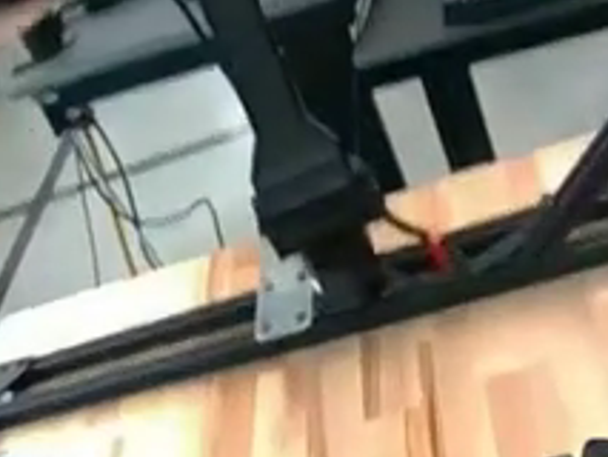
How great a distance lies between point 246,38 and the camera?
663 millimetres

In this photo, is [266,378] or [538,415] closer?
[538,415]

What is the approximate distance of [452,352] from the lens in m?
0.695

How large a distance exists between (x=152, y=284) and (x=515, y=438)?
0.425 metres

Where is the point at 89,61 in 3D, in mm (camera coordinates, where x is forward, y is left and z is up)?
(1100, 257, 198)

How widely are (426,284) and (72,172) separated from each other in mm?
2772

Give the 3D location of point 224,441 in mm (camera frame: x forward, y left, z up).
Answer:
(702, 63, -164)

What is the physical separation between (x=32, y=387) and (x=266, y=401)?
254mm

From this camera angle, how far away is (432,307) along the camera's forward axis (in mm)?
740

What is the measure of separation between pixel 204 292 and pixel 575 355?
351 millimetres

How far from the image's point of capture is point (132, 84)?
110.3 centimetres

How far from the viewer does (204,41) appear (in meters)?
1.048

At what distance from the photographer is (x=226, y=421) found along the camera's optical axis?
71.8 centimetres

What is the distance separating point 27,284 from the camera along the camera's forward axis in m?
2.795

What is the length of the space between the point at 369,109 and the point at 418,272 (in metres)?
0.310

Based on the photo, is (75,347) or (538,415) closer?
(538,415)

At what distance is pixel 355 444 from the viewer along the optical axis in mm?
654

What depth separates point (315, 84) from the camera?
100.2 centimetres

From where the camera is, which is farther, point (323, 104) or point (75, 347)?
point (323, 104)

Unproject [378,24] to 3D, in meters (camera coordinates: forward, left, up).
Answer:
(1.050, -0.075, 0.219)

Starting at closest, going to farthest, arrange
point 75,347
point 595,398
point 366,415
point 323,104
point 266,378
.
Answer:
point 595,398, point 366,415, point 266,378, point 75,347, point 323,104

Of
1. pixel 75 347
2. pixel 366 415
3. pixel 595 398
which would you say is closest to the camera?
pixel 595 398

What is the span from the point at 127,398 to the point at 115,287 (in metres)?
0.179
